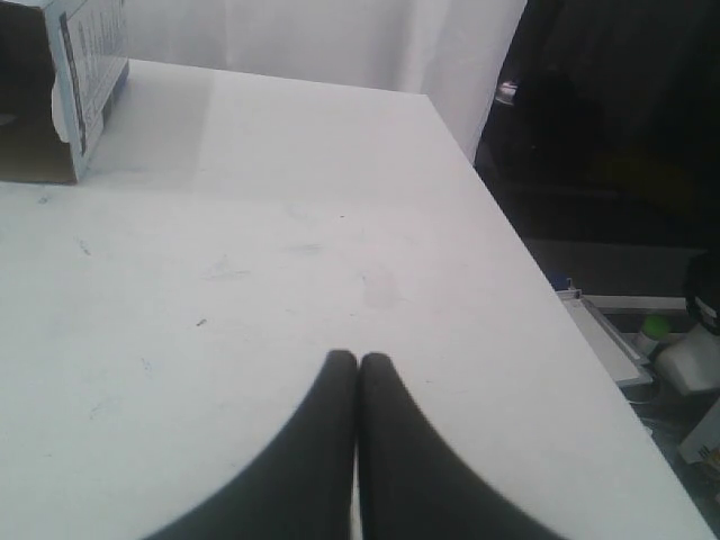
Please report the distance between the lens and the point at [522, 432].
31.5 cm
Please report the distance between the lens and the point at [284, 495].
6.7 cm
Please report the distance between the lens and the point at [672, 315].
165.4 cm
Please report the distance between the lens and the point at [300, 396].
30.9 cm
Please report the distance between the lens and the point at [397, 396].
9.6 cm
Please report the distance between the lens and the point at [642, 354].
142.4 cm
